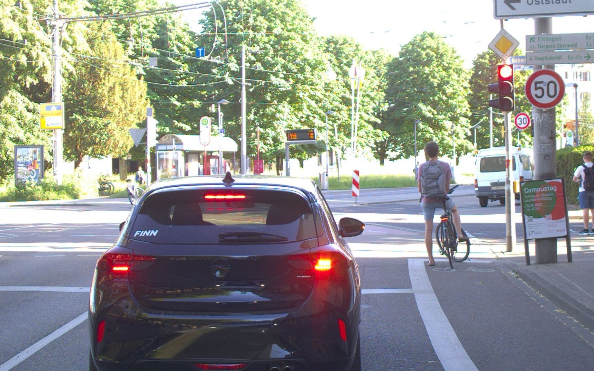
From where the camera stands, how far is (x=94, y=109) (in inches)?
2514

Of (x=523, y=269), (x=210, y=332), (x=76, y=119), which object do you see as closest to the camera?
(x=210, y=332)

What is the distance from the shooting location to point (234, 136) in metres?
63.2

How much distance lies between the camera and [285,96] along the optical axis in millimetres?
76179

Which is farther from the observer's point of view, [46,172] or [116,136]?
[116,136]

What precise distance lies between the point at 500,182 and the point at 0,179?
28.5 metres

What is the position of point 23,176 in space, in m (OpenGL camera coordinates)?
(-14.32, 0.48, -62.06)

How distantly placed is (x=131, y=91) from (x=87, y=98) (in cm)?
421

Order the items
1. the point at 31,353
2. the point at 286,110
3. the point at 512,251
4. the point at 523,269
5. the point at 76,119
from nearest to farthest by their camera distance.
the point at 31,353, the point at 523,269, the point at 512,251, the point at 76,119, the point at 286,110

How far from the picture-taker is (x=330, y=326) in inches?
273

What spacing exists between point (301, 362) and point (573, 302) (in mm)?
6220

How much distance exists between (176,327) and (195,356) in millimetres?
203

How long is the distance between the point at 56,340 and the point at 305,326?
13.3 feet

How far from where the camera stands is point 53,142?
60.1 m

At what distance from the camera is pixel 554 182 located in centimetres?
3865

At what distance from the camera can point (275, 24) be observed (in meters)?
73.3

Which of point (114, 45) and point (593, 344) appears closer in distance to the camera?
point (593, 344)

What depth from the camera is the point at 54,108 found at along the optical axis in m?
56.1

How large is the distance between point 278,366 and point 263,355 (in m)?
0.12

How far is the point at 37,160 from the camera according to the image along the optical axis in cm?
5636

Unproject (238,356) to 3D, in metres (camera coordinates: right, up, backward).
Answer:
(-0.34, -0.98, -6.85)

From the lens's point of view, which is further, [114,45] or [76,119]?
[114,45]

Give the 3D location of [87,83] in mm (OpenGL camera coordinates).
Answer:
(-11178, 5407, -63224)
